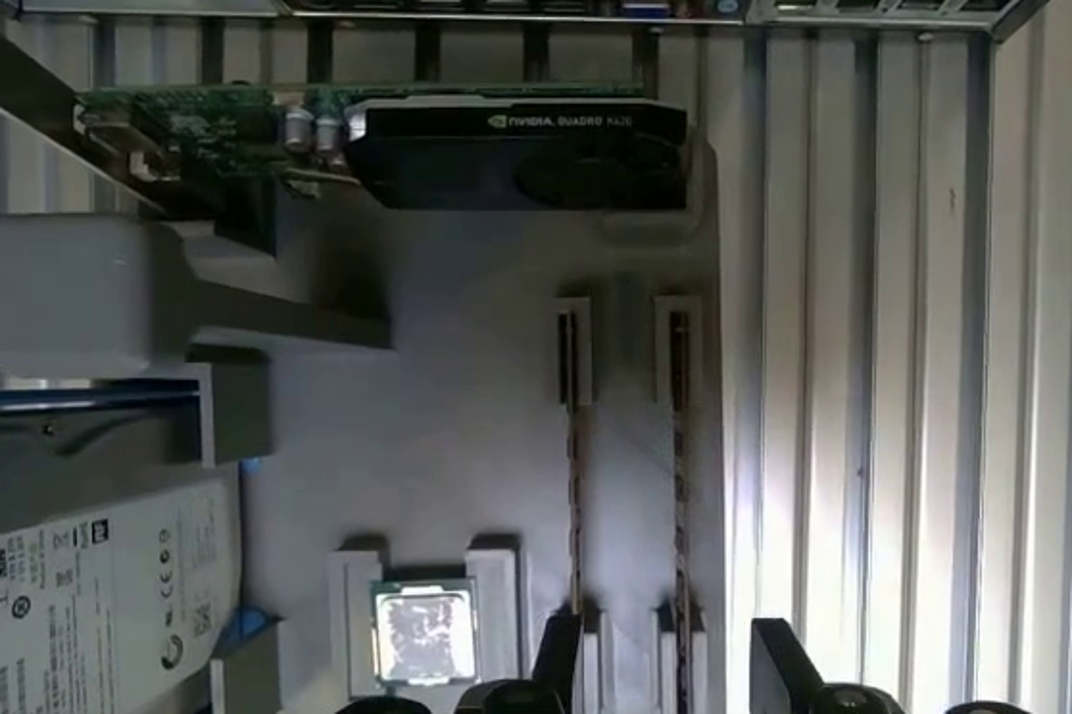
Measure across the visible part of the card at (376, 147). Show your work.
Actual size ≈ 15.6 cm
Opposite edges: (93, 147), (688, 147)
Apparent size = 688 - 93 = 595 px
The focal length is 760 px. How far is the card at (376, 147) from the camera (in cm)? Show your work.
Depth = focal length × actual size / apparent size = 760 × 15.6 / 595 = 19.9 cm
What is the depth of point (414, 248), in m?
0.265
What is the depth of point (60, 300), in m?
0.130
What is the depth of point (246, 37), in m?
0.270
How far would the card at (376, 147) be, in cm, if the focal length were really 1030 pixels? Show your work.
Depth = focal length × actual size / apparent size = 1030 × 15.6 / 595 = 27.0 cm
